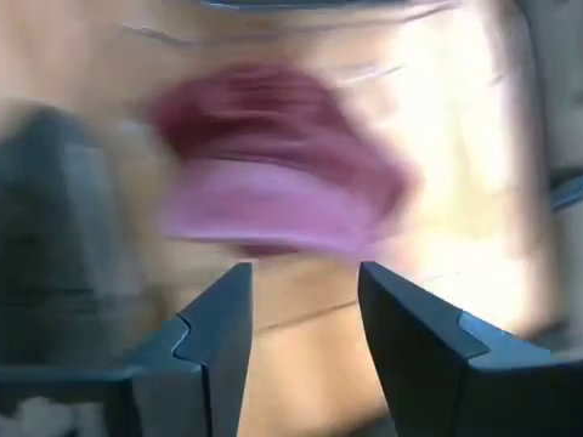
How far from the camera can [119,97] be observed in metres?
0.262

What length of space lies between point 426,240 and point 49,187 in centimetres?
30.0

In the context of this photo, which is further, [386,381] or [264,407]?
[264,407]

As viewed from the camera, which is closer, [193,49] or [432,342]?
[432,342]

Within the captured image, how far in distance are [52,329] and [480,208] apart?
35.9 cm

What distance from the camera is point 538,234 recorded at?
0.403 meters

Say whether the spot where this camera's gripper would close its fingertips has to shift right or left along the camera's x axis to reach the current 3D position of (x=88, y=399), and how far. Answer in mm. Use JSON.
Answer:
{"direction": "left", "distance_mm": 24}

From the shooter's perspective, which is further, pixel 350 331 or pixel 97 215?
pixel 350 331

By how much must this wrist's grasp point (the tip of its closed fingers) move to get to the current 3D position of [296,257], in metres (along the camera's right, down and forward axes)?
(-0.002, 0.013, 0.207)

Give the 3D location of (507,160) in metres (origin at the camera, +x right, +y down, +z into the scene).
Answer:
(0.204, -0.055, 0.381)

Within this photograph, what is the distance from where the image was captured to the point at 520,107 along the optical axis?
38.0cm

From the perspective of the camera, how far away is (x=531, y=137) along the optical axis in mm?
387

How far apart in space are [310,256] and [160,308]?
0.121m

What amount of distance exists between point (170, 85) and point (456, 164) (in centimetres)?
25.2

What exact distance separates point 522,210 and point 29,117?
1.390 ft

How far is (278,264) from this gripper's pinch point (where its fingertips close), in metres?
0.203

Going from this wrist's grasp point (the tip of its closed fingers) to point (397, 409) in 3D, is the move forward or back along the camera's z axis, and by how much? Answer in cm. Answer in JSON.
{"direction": "back", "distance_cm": 2.5}

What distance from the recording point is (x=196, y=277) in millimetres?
289

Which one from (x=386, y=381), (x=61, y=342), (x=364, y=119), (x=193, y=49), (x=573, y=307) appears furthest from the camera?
(x=573, y=307)

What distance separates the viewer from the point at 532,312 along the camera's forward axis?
41.0cm

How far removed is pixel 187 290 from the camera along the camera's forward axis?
11.34 inches

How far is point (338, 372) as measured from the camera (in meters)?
0.338

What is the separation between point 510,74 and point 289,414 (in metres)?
0.363

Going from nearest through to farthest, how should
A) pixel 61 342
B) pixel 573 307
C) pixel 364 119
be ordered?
1. pixel 61 342
2. pixel 364 119
3. pixel 573 307

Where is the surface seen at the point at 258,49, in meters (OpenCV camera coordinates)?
(-0.025, -0.125, 0.291)

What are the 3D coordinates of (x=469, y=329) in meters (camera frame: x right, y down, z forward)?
(0.031, 0.019, 0.070)

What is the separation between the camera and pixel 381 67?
327mm
